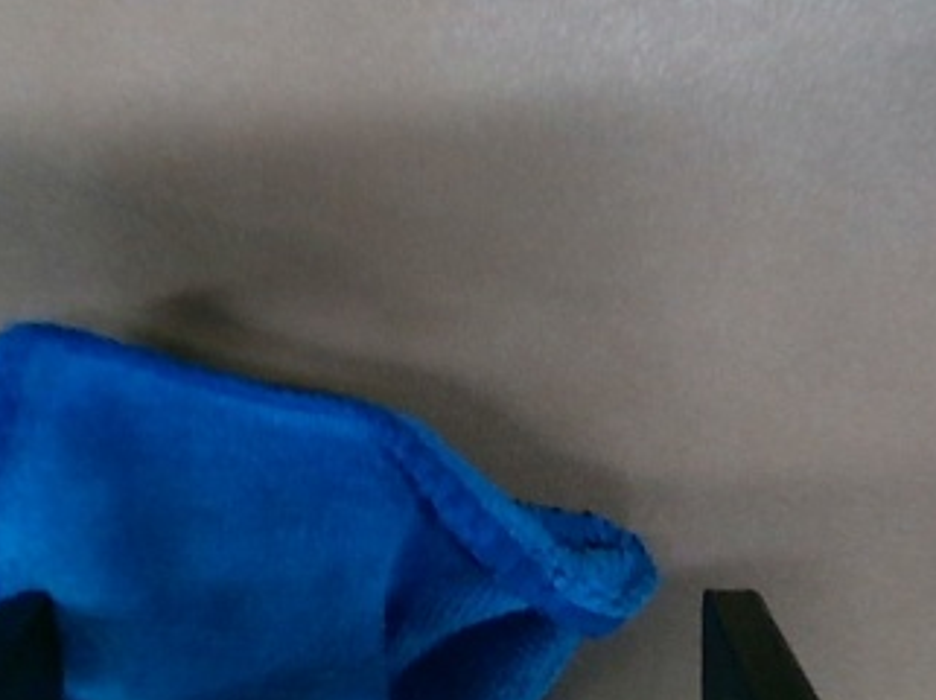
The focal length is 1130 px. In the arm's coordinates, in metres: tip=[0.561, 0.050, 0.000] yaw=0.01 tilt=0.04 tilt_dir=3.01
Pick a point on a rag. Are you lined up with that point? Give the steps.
Rag: pixel (228, 657)
Going straight down, the gripper lands at: (382, 619)
Gap right in the picture ≈ -0.018 m
Gap up in the picture ≈ 0.005 m, after correcting for the viewing angle (in raw pixels, the point is below the landing spot)
Picture right, in the arm's axes = (cos(yaw), sin(yaw)) = (cos(0.01), sin(0.01)) = (1.000, 0.010)
Picture up, in the arm's axes = (-sin(yaw), cos(yaw)) = (-0.010, 1.000)
Move = gap right × picture right + gap up × picture up = -0.018 × (1.000, 0.010) + 0.005 × (-0.010, 1.000) = (-0.018, 0.005) m
Target = tip + move = (0.561, 0.050) + (-0.018, 0.005) = (0.543, 0.055) m
Length of the move = √((-0.018)² + 0.005²) = 0.019 m
Lined up (within 0.02 m)? 0.019 < 0.02, so yes
